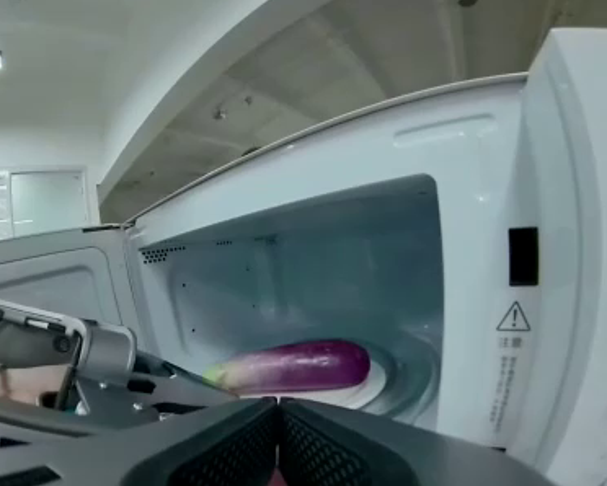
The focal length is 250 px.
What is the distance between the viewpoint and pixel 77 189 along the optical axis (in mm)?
2327

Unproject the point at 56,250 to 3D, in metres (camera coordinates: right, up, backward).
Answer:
(-0.245, 0.003, -0.180)

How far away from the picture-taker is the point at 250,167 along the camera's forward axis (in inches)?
5.84

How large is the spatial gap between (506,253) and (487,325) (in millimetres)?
31

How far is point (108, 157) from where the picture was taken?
2.32m

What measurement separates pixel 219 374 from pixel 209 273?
0.19 metres

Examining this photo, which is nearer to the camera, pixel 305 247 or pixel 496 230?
pixel 496 230

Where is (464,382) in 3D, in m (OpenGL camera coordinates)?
(0.077, -0.062, -0.093)

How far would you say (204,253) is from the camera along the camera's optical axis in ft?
1.09

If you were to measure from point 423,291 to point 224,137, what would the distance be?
4.34 metres

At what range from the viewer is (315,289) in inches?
17.23

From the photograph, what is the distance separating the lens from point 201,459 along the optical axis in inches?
1.98

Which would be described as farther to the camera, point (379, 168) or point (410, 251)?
point (410, 251)

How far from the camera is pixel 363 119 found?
0.11 metres

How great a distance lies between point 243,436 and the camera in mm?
68

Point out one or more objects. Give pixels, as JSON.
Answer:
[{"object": "purple eggplant", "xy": [299, 364]}, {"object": "white plate", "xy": [367, 392]}]

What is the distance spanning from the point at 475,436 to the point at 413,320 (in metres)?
0.27

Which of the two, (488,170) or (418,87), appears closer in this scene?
(488,170)
